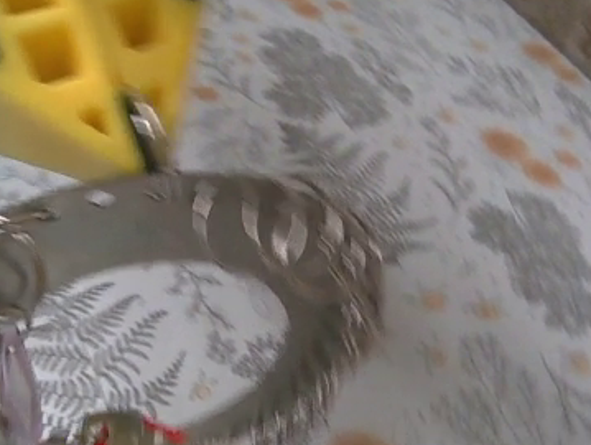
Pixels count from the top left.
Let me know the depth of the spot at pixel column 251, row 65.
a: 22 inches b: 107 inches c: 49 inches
a: 22 inches
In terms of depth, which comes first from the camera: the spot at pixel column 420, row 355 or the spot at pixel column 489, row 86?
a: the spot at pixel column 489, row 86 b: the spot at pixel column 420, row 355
b: the spot at pixel column 420, row 355
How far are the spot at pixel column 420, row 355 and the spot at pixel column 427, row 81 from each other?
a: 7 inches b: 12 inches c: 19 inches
b: 12 inches
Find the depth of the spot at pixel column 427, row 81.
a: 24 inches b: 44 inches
a: 24 inches
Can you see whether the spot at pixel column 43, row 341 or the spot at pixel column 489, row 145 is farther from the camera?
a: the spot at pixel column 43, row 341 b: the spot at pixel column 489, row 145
b: the spot at pixel column 489, row 145
